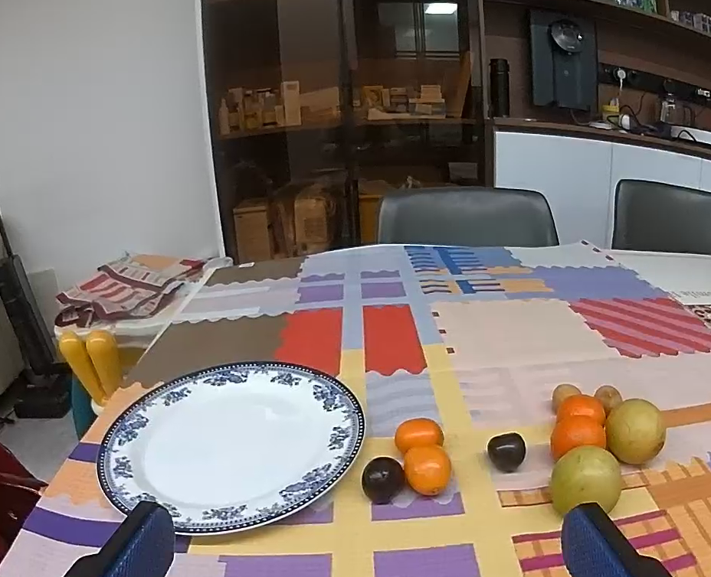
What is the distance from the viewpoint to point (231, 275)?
31.23 inches

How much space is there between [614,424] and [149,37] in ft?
6.225

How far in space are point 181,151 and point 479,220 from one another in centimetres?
123.7

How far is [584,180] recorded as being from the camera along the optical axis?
130.5cm

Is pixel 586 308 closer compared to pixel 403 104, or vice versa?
pixel 586 308

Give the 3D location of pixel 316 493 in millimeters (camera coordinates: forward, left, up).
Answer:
(280, 25, -130)

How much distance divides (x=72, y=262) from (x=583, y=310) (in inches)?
76.39

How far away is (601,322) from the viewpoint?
20.98 inches

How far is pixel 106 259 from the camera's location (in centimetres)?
178.0

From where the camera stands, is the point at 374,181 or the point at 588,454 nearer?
the point at 588,454

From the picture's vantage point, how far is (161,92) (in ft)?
5.187

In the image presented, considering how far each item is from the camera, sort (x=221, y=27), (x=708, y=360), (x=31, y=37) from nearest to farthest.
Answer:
1. (x=708, y=360)
2. (x=221, y=27)
3. (x=31, y=37)

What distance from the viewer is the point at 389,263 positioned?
789 millimetres

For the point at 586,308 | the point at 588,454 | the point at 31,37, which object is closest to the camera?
the point at 588,454

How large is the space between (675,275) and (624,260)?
105 millimetres

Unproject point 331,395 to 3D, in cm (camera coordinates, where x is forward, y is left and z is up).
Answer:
(39.4, 2.1, -9.1)

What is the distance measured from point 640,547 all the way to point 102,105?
6.585 feet

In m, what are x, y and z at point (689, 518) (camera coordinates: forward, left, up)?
(0.233, -0.230, -0.146)

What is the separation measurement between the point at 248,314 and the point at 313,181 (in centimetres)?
99.1

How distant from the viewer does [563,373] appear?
1.403ft

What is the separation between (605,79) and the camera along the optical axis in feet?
5.101

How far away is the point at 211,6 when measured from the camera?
1.229m

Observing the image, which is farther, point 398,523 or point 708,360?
point 708,360
